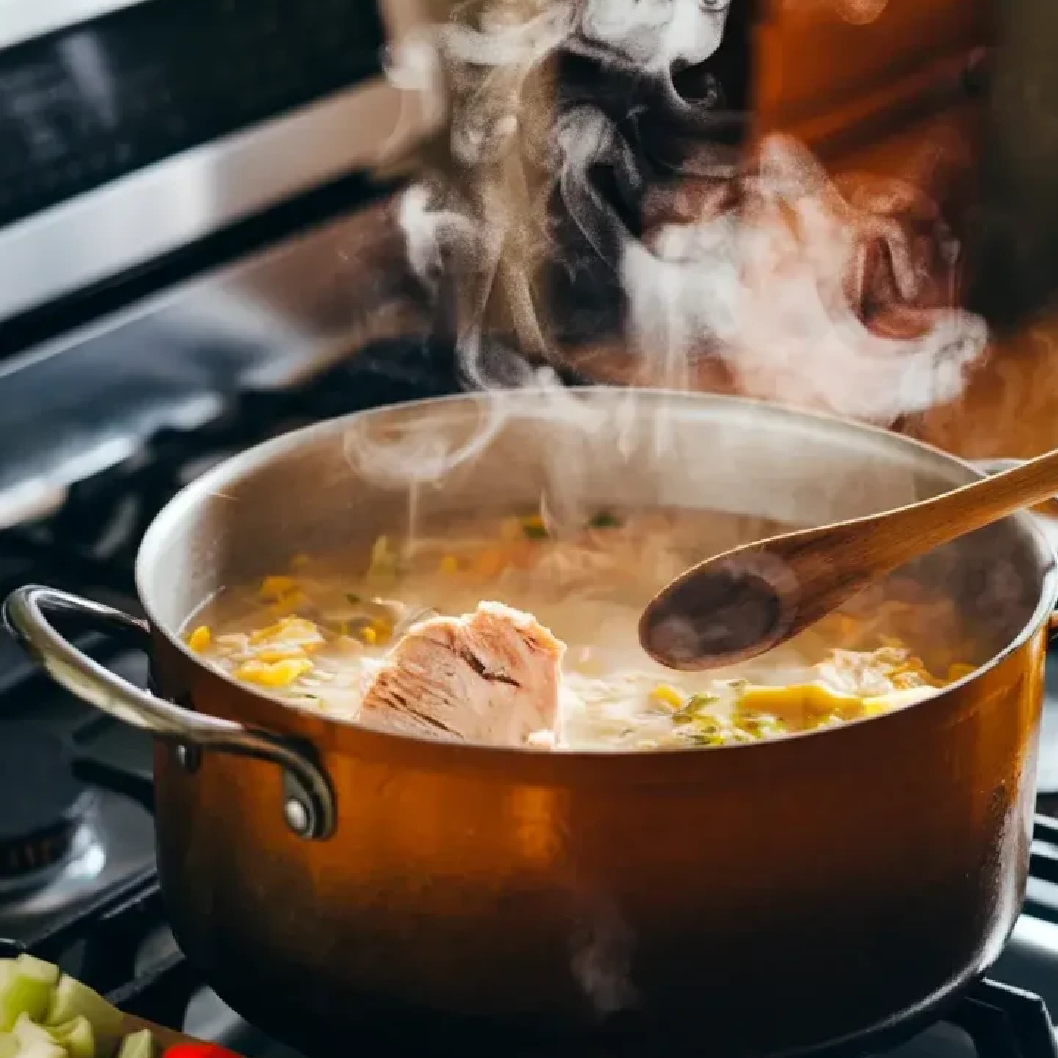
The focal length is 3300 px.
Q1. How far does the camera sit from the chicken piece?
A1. 0.921 m

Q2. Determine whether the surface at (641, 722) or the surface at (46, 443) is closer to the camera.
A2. The surface at (641, 722)

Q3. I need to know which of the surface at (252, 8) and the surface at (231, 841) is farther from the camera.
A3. The surface at (252, 8)

